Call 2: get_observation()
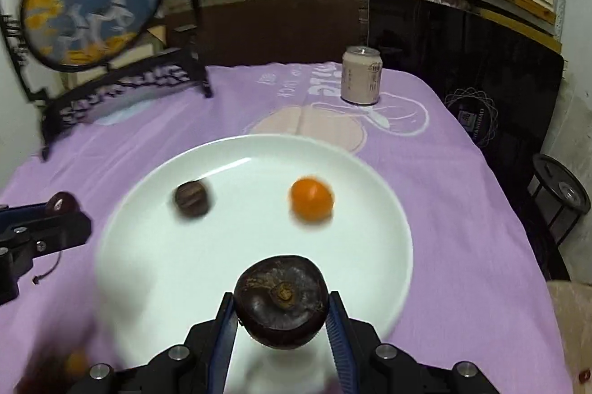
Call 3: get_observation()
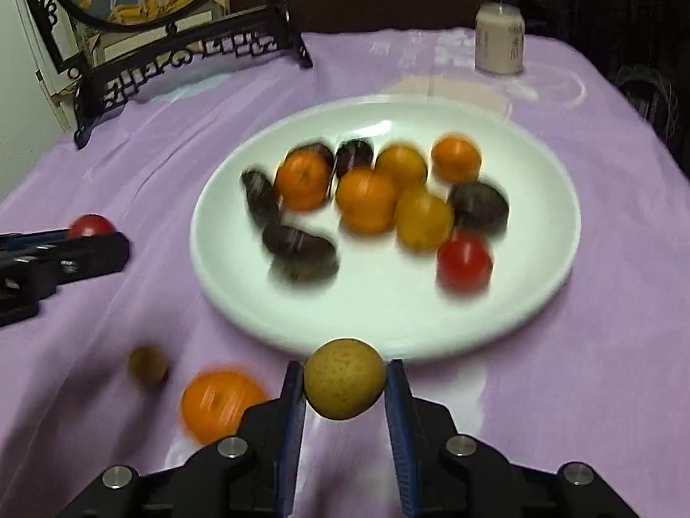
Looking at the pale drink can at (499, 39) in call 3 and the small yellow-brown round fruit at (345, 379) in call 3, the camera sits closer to the small yellow-brown round fruit.
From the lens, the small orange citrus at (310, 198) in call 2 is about 22 centimeters away.
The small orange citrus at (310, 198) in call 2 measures 4 centimeters across.
